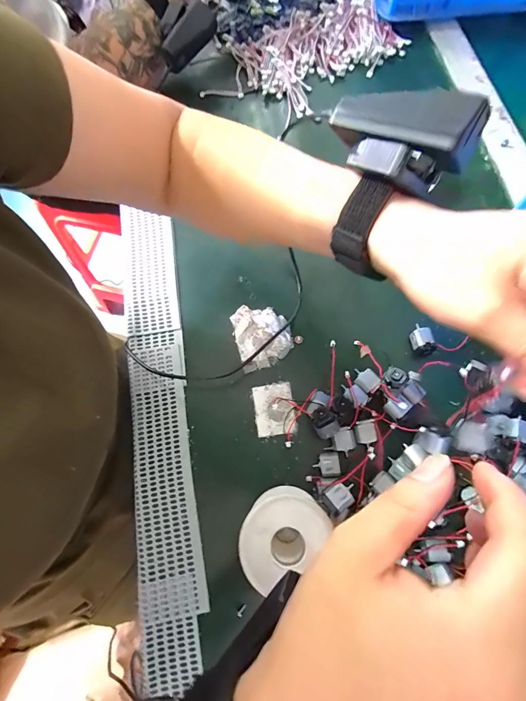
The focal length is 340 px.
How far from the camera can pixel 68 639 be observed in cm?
85.8

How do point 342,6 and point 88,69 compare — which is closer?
point 88,69

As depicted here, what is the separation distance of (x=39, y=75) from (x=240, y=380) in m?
0.25

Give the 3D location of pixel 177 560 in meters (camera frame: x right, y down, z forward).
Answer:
(-0.070, 0.173, 0.282)

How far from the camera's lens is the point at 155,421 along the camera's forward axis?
12.49 inches

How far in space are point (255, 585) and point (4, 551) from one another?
0.470 ft

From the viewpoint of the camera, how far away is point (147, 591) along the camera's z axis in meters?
0.27

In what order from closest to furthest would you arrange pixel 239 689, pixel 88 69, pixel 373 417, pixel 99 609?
pixel 239 689 → pixel 88 69 → pixel 373 417 → pixel 99 609

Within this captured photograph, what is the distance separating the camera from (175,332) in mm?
344

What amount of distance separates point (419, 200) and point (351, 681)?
7.79 inches

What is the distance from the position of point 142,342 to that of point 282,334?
140 mm

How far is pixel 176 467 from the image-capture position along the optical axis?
0.30 meters

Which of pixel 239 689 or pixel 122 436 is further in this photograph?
pixel 122 436

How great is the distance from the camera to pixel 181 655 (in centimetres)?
26.2

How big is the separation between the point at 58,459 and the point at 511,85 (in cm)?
71.9

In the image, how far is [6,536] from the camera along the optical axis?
17.3 cm

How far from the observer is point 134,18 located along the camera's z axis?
1.216 feet

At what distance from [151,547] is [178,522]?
0.03m

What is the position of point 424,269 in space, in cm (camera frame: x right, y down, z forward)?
(7.7, -3.9, 16.3)

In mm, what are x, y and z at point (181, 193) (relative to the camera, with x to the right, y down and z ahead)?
(-63, -121, 264)

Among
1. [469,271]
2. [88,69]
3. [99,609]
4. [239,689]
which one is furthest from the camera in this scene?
[99,609]

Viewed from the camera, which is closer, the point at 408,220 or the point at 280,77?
the point at 408,220

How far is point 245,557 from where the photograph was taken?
22.8 cm
